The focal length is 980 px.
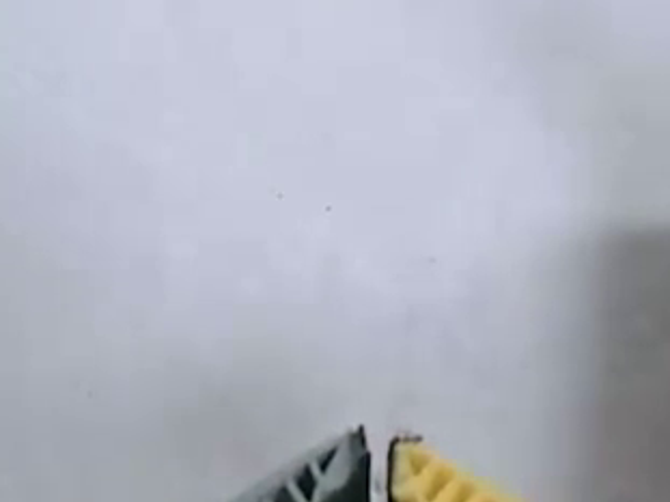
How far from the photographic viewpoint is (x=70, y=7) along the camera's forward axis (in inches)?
8.54

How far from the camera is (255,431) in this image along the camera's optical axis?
175 mm

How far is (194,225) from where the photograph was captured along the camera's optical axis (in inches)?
7.64

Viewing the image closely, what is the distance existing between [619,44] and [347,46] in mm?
61

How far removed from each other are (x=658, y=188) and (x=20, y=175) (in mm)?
129

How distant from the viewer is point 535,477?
0.564 feet

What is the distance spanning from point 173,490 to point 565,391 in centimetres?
7.3

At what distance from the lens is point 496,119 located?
207 millimetres

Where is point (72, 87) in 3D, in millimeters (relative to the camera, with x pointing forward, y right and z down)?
(208, -54, -34)

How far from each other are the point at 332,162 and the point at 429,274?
3.2cm

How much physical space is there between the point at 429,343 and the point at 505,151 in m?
0.047

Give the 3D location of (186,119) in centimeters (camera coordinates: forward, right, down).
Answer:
(20.5, -3.0, -2.7)

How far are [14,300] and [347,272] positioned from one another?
6.2 cm

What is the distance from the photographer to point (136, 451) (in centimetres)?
17.3

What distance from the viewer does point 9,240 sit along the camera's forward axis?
0.631ft

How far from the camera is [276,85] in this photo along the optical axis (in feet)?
0.689

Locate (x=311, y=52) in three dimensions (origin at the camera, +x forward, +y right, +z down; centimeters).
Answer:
(21.4, -0.5, -4.3)

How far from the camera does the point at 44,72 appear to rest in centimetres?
21.0
